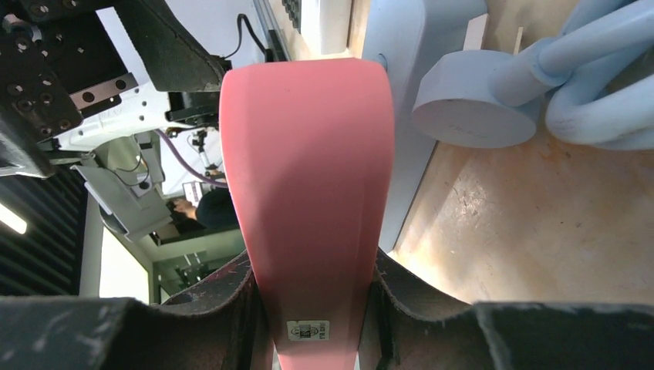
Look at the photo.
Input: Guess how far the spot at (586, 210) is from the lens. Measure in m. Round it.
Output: Depth: 0.10 m.
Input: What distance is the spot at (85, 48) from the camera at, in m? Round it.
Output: The camera is 0.20 m from the spot at (85, 48).
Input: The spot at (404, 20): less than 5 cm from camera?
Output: no
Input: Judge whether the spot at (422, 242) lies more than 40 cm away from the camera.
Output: no
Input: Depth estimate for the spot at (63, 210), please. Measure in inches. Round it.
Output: Approximately 149 in.
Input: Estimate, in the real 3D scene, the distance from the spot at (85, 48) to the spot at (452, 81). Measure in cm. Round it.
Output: It's about 21 cm.
